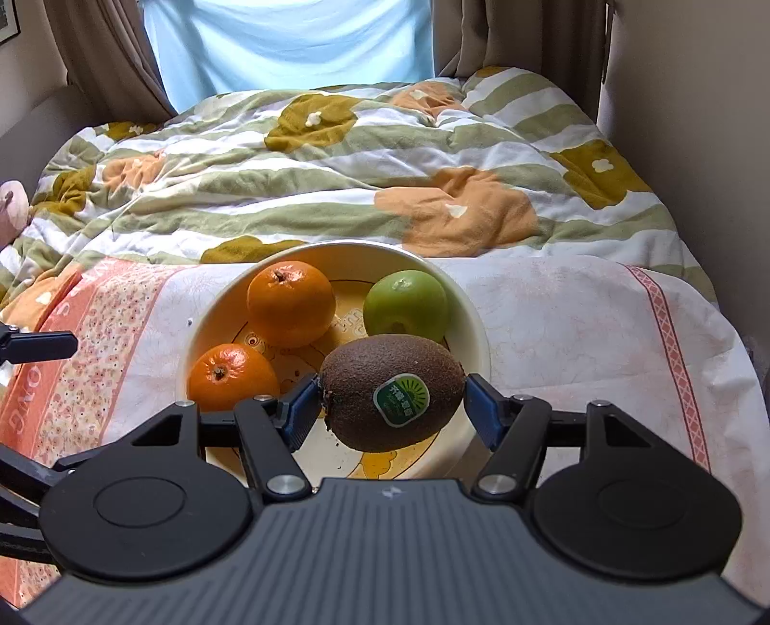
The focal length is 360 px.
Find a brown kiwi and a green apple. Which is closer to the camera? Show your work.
Brown kiwi: pixel (392, 392), depth ≈ 11.8 cm
Green apple: pixel (405, 305), depth ≈ 20.8 cm
Compare the depths: 11.8 < 20.8
Answer: brown kiwi
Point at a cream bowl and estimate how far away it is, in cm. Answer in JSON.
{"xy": [477, 331], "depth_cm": 21.1}
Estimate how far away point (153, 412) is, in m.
0.222
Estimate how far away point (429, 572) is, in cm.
3.7
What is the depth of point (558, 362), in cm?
22.9
